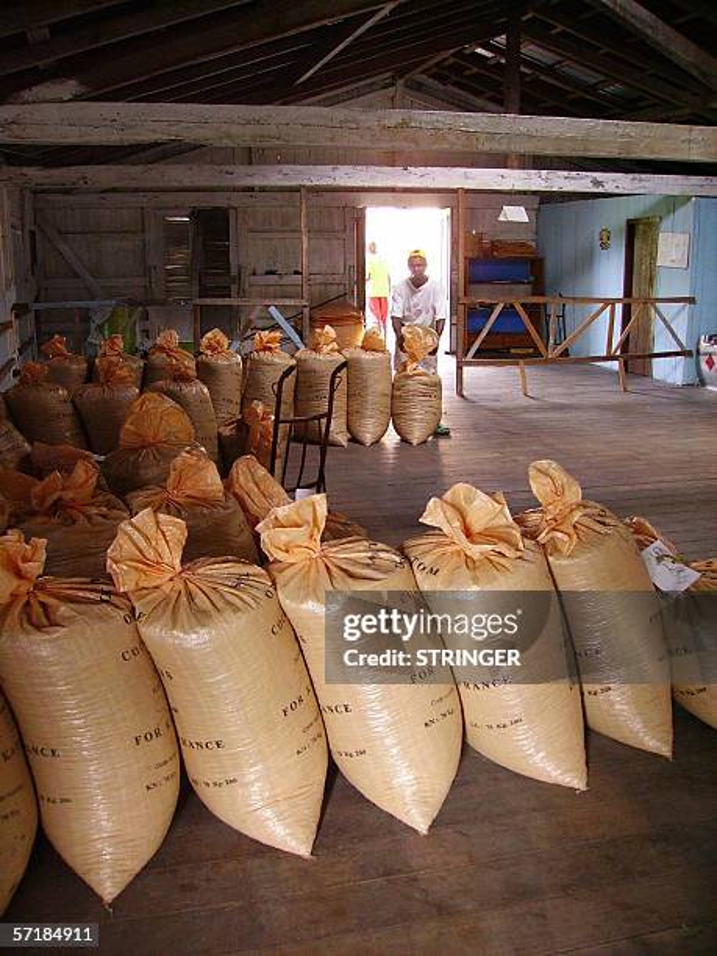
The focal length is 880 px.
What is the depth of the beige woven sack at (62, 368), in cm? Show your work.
Edge pixels: (43, 344), (82, 385)
True size ≈ 32.5 cm
Size in pixels = √((82 - 43)² + (385 - 344)²) = 57 px
Distance = focal length · true size / size in pixels = 880 · 32.5 / 57 = 501.8 cm
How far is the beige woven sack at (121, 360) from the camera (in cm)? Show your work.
Edge pixels: (120, 335), (120, 382)
True size ≈ 26.9 cm
Size in pixels = 382 - 335 = 47 px
Distance = focal length · true size / size in pixels = 880 · 26.9 / 47 = 503.7 cm
